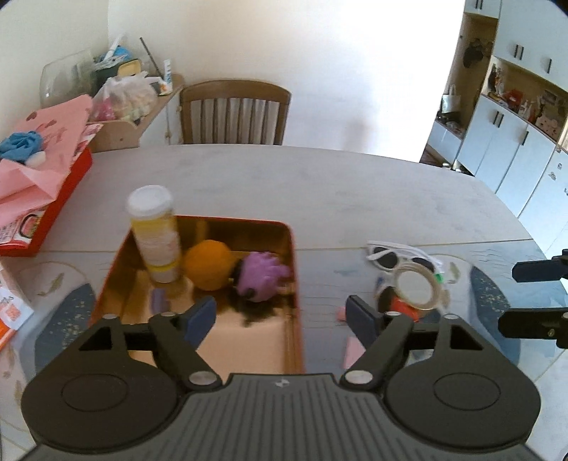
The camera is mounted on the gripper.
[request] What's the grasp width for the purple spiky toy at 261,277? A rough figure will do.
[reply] 5 centimeters
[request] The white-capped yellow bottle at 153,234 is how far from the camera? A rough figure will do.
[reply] 23 centimeters
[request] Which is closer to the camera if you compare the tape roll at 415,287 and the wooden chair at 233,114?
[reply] the tape roll
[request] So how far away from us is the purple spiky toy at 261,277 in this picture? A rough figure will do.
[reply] 25 centimeters
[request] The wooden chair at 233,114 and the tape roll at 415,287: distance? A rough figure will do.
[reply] 100 centimeters
